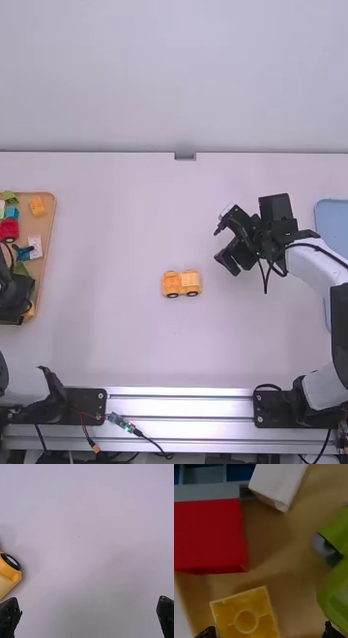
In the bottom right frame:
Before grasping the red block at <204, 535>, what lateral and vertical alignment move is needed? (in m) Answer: 0.027 left, then 0.053 up
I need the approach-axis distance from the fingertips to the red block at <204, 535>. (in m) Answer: 0.005
